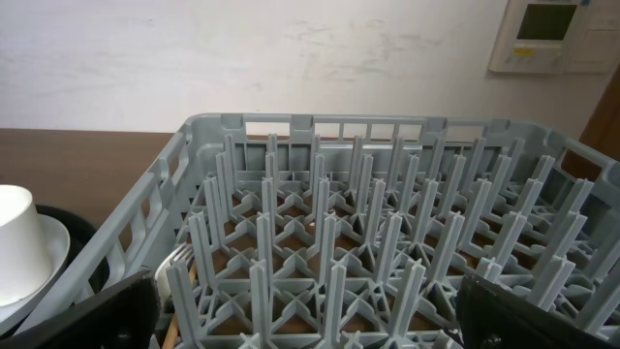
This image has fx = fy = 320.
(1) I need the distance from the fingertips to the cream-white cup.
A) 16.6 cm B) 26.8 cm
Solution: B
